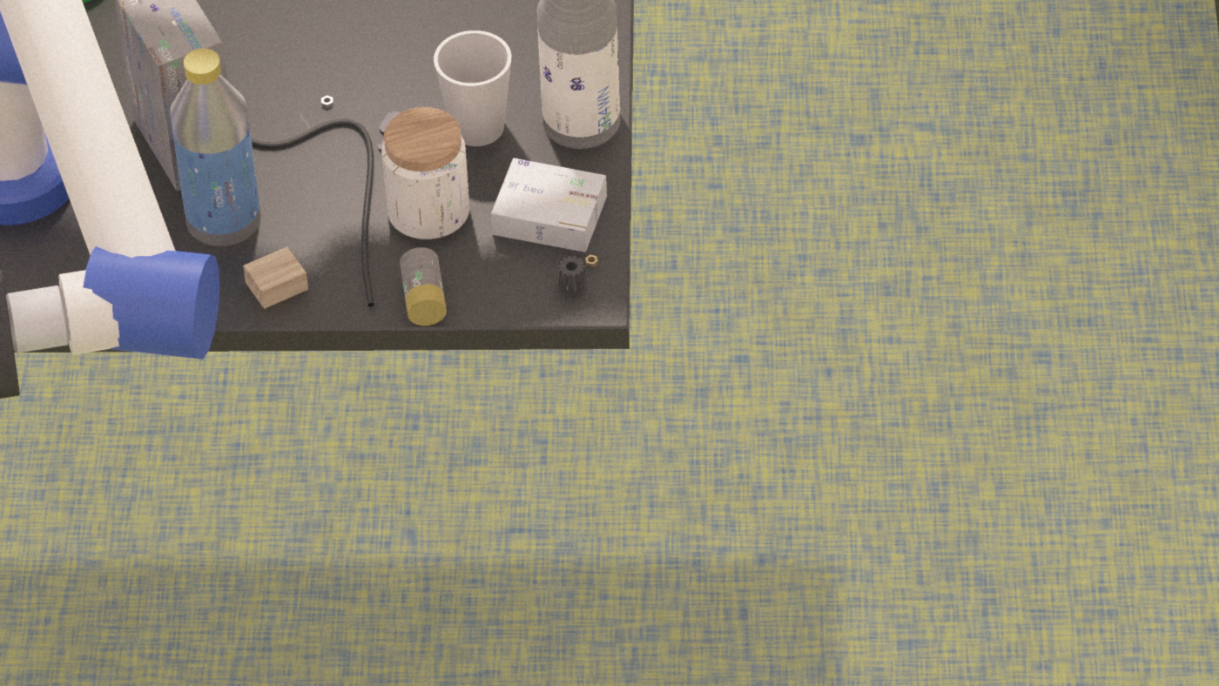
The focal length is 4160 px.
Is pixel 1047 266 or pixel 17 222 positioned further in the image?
pixel 1047 266

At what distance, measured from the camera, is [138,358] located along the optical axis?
4452 mm

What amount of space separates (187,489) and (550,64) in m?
0.915

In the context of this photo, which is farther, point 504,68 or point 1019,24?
point 1019,24

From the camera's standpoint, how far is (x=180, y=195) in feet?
11.957

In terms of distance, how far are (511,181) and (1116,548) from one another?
95.0cm

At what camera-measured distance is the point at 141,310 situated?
3.364 m

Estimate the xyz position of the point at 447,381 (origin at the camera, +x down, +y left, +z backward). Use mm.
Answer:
(41, 172, -4420)

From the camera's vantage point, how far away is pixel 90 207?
11.151 ft

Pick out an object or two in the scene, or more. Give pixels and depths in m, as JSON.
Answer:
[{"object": "jar", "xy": [425, 173], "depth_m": 3.538}, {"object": "block", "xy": [275, 277], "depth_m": 3.547}]

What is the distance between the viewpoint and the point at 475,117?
143.34 inches

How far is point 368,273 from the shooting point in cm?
357.3

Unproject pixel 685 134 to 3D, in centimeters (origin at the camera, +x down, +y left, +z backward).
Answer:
(-23.3, -8.5, -465.0)

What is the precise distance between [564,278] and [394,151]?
18.1cm

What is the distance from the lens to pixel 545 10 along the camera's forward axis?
11.726 feet

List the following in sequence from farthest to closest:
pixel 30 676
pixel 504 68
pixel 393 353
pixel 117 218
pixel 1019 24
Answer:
pixel 1019 24 → pixel 393 353 → pixel 30 676 → pixel 504 68 → pixel 117 218

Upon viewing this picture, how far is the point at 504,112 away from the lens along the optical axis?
3.665m

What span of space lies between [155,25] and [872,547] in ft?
3.524
